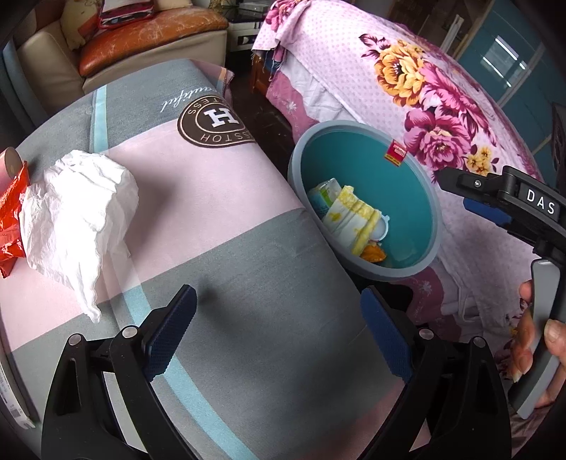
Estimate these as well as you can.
Depth of the folded white-and-yellow cloth-like wad at column 354, row 216 from the viewer? No need to be exact.
=> 0.31 m
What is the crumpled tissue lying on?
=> A table with a striped cover.
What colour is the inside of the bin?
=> The inside of the bin is teal.
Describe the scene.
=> A black two-fingered gripper is over a table with a striped cover, where a crumpled white tissue and a shiny red wrapper lie on the left. Beside the table is a round bin with some rubbish inside, next to a floral fabric. A hand holds a black handle at the right, and a seat with cushions is in the background.
Is the red sticker at column 396, row 153 or is the cloth-covered table at column 219, row 226 the farther one from the camera?
=> the red sticker
The trash bin at column 421, row 170 is further than pixel column 278, row 355 by how much? No need to be exact.
=> 0.17 m
